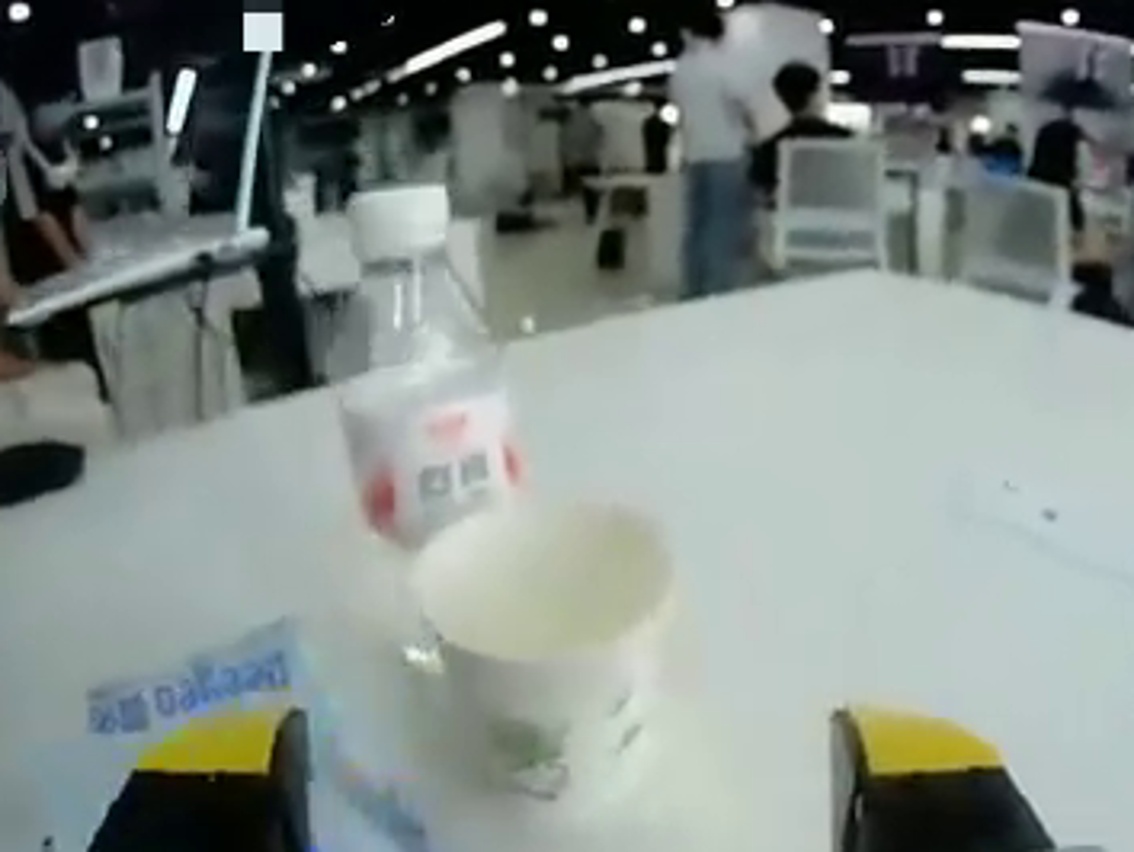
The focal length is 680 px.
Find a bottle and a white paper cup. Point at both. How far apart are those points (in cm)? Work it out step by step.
Bottle: at (414, 369), depth ~ 20.6 cm
White paper cup: at (542, 597), depth ~ 18.0 cm
Difference in the image plane ~ 7.5 cm
Depth difference = 20.6 - 18.0 = 2.6 cm
Distance = sqrt(difference in the image plane**2 + depth difference**2) = sqrt(7.5**2 + 2.6**2) = 7.9 cm
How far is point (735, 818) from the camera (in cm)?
17.6
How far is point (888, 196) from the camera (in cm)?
306.8
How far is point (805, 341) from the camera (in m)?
0.636
